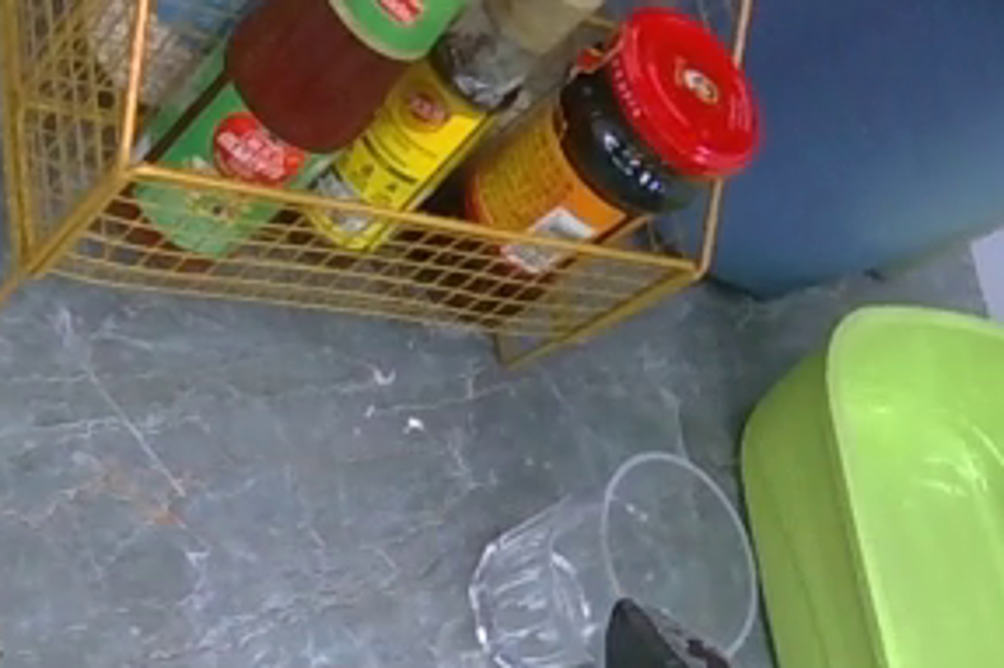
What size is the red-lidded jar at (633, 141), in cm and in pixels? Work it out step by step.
Physical size ≈ 9.1 cm
Edges: (537, 232), (728, 52)
Size in pixels = √((728 - 537)² + (232 - 52)²) = 262 px
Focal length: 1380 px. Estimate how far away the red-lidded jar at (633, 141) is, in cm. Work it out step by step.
Distance from the camera = focal length × physical size / size in pixels = 1380 × 9.1 / 262 = 47.9 cm
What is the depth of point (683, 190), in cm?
47.9
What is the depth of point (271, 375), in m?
0.556
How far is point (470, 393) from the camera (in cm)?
61.4
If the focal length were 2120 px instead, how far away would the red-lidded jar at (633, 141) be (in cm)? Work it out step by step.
Distance from the camera = focal length × physical size / size in pixels = 2120 × 9.1 / 262 = 73.6 cm
